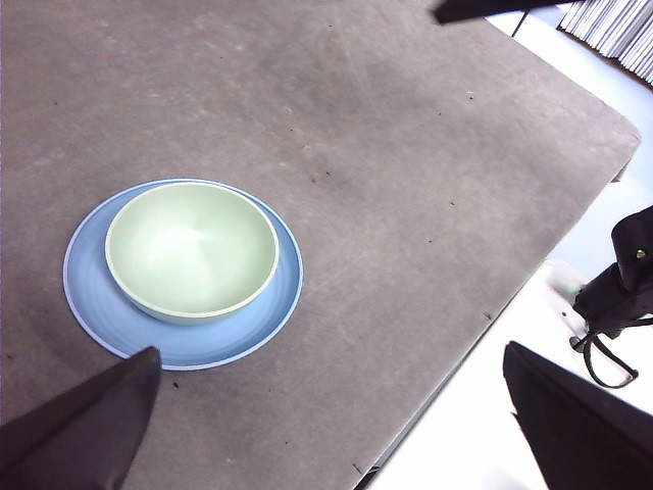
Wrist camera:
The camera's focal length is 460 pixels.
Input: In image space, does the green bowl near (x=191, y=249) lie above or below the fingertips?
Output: Above.
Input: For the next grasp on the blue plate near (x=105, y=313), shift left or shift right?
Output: Left.
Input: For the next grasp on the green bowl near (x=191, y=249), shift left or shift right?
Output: Left.
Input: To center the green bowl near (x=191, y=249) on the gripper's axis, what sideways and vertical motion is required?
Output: Left by 5.4 in / down by 3.5 in.
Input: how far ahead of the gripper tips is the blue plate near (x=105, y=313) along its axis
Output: Approx. 9.4 in.
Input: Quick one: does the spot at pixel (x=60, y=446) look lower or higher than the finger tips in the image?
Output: Lower.
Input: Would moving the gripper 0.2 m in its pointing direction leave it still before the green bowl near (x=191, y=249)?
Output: Yes.
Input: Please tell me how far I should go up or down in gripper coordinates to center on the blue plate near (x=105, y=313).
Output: Down by 4.7 in.
